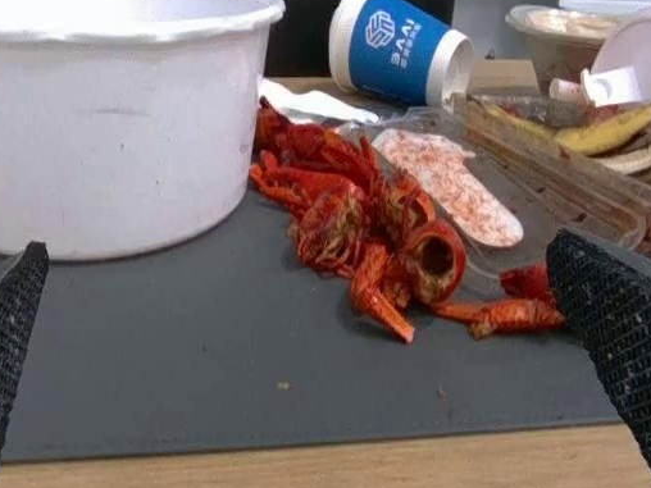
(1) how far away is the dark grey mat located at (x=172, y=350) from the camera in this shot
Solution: 0.249 meters.
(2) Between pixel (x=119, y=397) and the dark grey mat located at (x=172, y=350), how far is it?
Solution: 0.031 meters.
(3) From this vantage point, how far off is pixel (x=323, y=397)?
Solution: 0.232 meters.
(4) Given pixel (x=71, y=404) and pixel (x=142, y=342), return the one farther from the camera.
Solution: Pixel (x=142, y=342).
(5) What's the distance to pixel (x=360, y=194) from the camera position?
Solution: 0.358 meters.
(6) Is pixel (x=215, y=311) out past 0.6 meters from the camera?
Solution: Nope.
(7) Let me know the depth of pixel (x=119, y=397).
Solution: 0.222 meters.
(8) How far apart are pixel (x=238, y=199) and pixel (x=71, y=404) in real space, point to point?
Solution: 0.166 meters.
